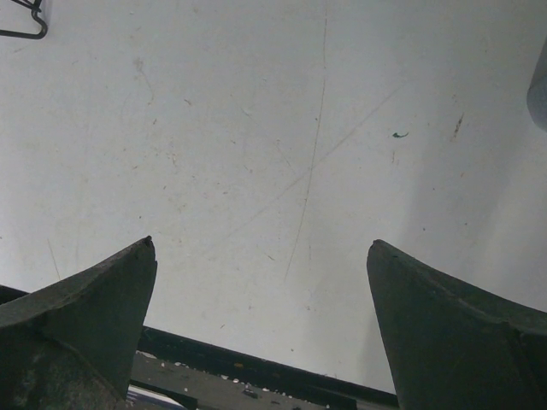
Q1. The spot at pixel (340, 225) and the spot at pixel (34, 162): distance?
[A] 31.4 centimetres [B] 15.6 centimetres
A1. [A] 31.4 centimetres

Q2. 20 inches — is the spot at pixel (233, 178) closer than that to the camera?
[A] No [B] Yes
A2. [B] Yes

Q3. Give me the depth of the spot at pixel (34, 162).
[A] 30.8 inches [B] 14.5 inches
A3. [B] 14.5 inches

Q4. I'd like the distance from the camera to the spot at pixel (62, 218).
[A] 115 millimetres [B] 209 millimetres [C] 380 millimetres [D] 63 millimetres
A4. [C] 380 millimetres

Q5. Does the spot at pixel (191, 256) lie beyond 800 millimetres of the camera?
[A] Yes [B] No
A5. [B] No

